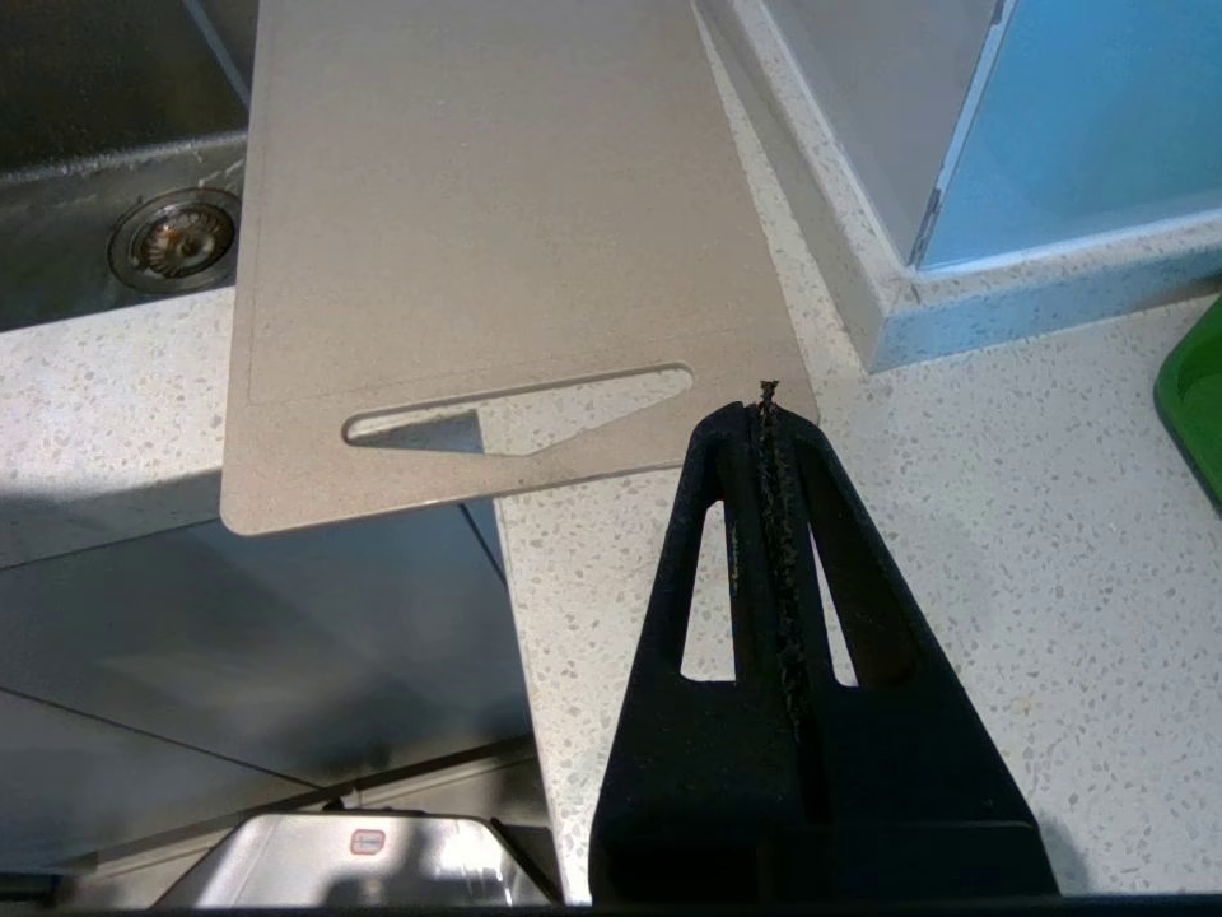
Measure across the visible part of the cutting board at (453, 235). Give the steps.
Actual size ≈ 24.9 cm
Opposite edges: (239, 270), (748, 188)
Size in the image = sqrt((748 - 239)^2 + (270 - 188)^2) = 516 px
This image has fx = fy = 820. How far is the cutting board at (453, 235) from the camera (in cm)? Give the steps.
Depth = focal length * actual size / size in the image = 820 * 24.9 / 516 = 39.6 cm
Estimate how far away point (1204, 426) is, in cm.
35.8
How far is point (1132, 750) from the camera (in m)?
0.294
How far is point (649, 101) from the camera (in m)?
0.435
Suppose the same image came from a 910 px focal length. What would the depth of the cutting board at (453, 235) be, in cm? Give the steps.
Depth = focal length * actual size / size in the image = 910 * 24.9 / 516 = 43.9 cm
